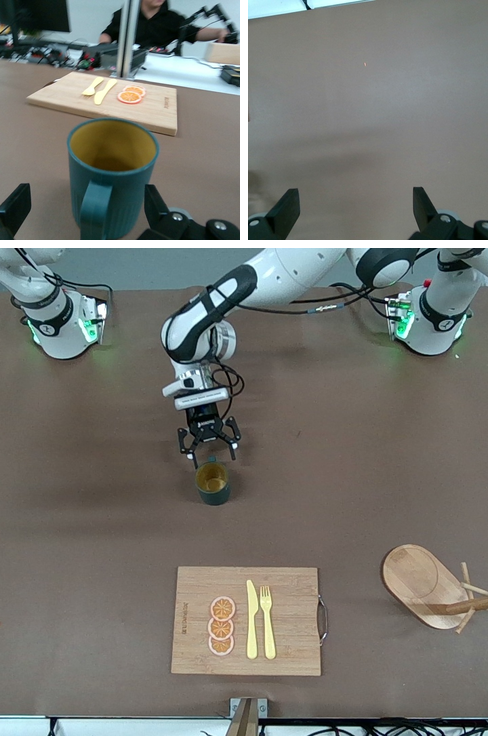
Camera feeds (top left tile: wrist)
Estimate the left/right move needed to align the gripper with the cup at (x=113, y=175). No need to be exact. 2 centimeters to the right.
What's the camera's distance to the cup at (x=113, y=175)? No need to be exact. 14 centimeters.
